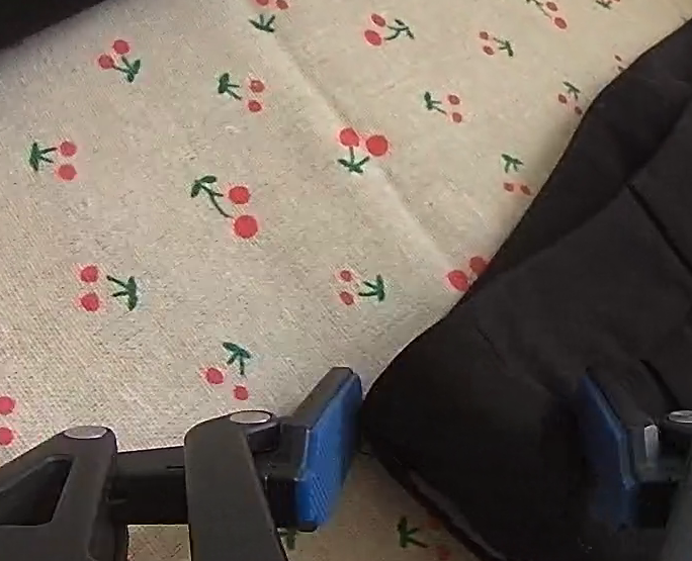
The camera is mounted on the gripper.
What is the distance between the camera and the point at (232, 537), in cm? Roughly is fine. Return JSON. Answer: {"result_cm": 8}
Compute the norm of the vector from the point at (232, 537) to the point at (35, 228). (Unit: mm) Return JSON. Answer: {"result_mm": 101}
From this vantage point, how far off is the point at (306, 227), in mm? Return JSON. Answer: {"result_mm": 181}
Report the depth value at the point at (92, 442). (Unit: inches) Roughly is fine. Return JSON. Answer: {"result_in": 4}
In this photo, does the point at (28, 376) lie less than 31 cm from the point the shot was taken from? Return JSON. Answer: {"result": true}
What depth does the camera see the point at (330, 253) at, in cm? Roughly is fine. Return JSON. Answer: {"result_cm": 18}
